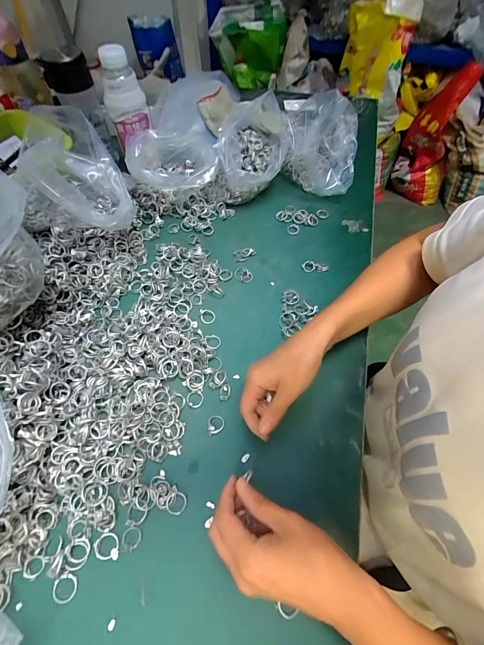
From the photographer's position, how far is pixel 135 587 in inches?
11.52

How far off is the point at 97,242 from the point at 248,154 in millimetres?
304

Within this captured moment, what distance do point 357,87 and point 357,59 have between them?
0.337 feet

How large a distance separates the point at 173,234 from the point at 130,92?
241mm

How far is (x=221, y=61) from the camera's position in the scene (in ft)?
5.46

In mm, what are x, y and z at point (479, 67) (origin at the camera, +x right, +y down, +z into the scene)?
(945, -1015, 1244)

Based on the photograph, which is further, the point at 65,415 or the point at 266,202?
the point at 266,202

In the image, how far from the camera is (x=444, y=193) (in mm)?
1641

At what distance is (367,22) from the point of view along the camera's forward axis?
122.8cm

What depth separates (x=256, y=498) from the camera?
26.5 centimetres

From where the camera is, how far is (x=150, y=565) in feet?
0.99

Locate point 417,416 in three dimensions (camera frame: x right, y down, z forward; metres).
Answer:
(0.129, 0.069, 0.230)

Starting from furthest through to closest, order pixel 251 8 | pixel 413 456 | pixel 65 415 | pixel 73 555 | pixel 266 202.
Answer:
pixel 251 8
pixel 266 202
pixel 65 415
pixel 73 555
pixel 413 456

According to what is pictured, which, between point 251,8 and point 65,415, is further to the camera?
point 251,8

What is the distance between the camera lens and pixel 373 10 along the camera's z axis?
1.20 metres

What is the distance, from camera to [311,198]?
23.03 inches

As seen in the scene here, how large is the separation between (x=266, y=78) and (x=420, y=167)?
2.856ft

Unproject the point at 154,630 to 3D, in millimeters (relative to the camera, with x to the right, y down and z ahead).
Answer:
(-78, 274, 278)

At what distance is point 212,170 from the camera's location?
1.761ft

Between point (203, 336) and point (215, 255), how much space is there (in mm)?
149

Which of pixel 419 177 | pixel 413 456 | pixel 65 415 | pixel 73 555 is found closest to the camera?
pixel 413 456

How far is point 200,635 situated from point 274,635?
66 mm

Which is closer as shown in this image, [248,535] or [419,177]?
[248,535]
